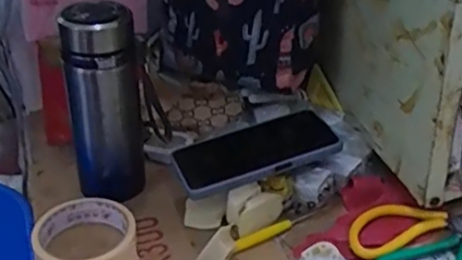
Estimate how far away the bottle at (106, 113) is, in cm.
62.6
